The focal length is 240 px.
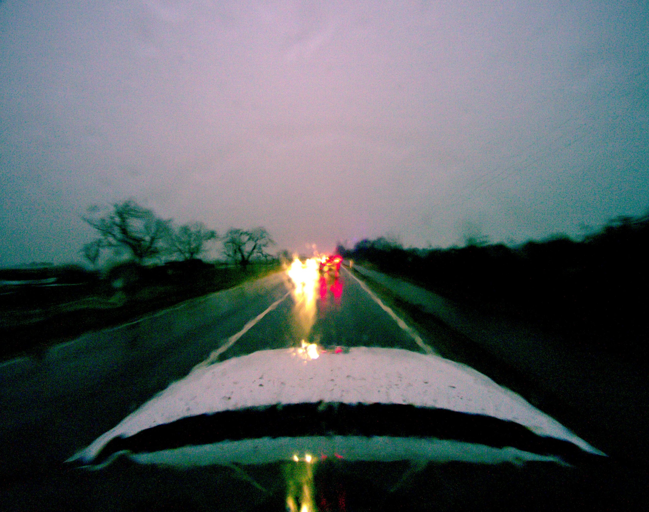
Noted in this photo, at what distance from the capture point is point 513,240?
9923mm

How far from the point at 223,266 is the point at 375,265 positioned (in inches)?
797

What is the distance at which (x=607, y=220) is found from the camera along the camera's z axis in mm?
26514

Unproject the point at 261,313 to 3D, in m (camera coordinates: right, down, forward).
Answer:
(-1.82, 1.55, 6.49)

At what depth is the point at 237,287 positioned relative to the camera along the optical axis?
523 inches

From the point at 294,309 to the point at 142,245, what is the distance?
111 ft

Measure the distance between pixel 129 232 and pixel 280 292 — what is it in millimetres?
29578

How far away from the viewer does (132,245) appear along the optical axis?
2989 centimetres

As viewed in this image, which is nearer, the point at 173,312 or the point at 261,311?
the point at 261,311

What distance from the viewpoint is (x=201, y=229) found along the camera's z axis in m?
41.6

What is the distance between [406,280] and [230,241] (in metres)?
33.3

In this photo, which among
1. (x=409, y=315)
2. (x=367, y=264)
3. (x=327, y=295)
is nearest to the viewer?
(x=409, y=315)

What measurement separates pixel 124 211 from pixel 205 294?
26487 millimetres

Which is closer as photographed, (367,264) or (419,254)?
(419,254)

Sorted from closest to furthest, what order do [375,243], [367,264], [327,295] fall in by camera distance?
[327,295] < [367,264] < [375,243]

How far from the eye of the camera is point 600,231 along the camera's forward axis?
76.5 feet

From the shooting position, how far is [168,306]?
30.8ft

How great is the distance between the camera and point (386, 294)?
10112 mm

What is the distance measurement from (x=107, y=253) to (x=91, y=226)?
489 centimetres

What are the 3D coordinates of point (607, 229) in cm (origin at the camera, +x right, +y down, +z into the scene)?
(2624, -233, 2288)

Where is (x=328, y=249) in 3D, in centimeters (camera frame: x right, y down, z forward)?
(-5, -36, 1899)

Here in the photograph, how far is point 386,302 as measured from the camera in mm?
7946

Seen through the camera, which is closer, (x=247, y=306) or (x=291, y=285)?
(x=247, y=306)
